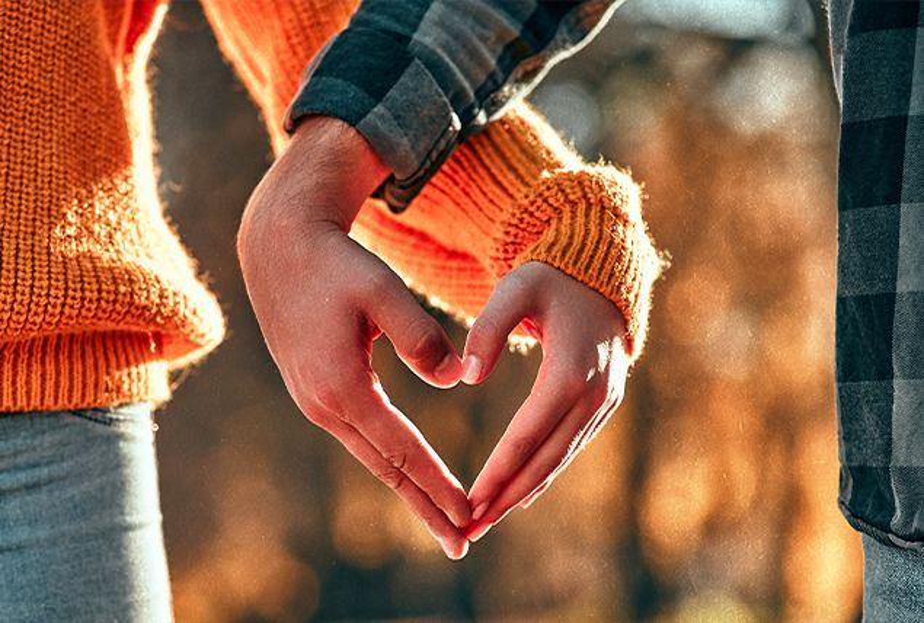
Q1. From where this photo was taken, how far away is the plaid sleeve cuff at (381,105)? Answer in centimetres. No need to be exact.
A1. About 68 cm

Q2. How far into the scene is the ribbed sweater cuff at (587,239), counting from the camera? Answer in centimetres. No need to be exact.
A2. About 66 cm

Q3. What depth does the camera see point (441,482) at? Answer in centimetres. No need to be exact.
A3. About 63 cm

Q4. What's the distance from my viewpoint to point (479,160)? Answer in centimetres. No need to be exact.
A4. About 74 cm

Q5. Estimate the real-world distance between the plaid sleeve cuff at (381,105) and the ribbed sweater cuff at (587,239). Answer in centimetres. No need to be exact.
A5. About 14 cm

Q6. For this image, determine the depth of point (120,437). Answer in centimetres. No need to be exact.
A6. About 72 cm

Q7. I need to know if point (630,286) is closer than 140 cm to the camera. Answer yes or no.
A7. Yes

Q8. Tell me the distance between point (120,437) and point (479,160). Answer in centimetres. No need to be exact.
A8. About 27 cm

